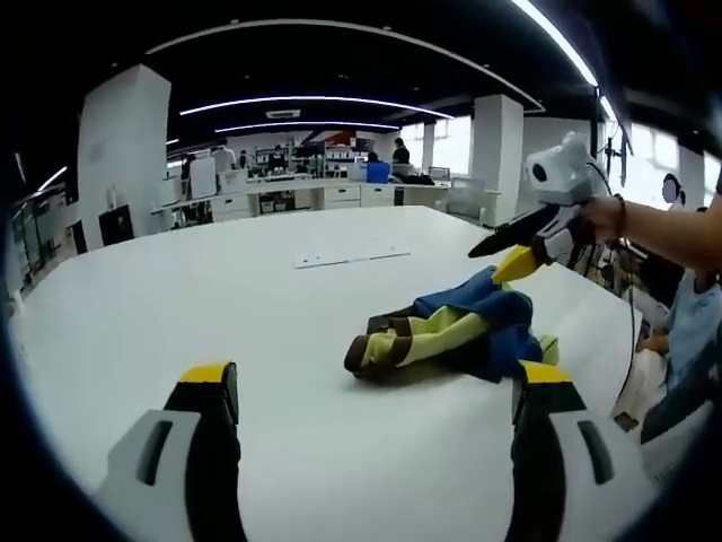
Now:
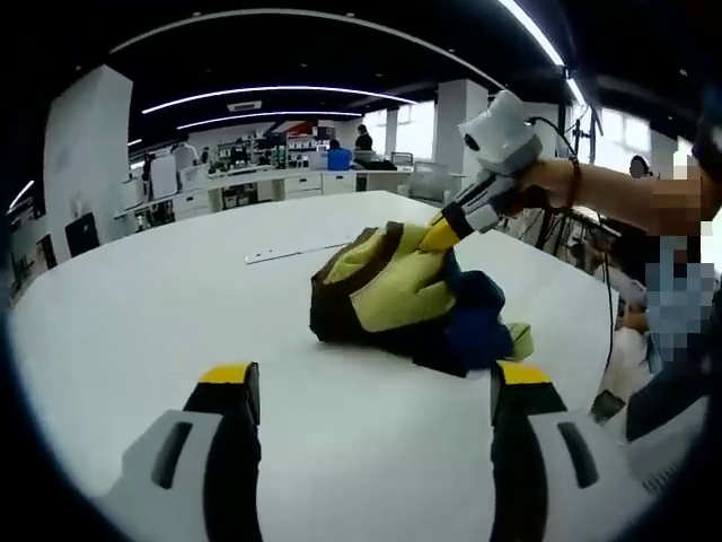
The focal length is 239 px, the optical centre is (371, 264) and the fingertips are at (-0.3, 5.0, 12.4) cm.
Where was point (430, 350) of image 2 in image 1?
[466, 359]
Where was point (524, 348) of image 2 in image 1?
[551, 359]
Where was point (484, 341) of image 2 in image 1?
[516, 352]
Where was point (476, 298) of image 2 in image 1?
[510, 311]
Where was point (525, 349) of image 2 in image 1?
[552, 360]
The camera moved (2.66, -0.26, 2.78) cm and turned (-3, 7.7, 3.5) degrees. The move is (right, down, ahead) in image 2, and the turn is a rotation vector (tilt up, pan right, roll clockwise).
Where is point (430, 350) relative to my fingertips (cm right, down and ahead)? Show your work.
Match in image 1: (466, 359)
Lens distortion: too large to triangulate
Estimated depth ~ 25.5 cm
Right of the camera ~ 6.7 cm
Down from the camera ~ 9.8 cm
Offset = (right, down, depth) - fingertips = (6.7, 9.8, 25.5) - (-0.3, 5.0, 12.4) = (7.0, 4.8, 13.1) cm
Between the fingers? no
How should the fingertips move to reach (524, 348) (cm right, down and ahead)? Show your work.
Match in image 1: (551, 359)
Lens distortion: too large to triangulate
Estimated depth ~ 25.1 cm
Right of the camera ~ 19.8 cm
Down from the camera ~ 10.9 cm
Offset = (right, down, depth) - fingertips = (19.8, 10.9, 25.1) - (-0.3, 5.0, 12.4) = (20.1, 5.9, 12.7) cm
Between the fingers? no
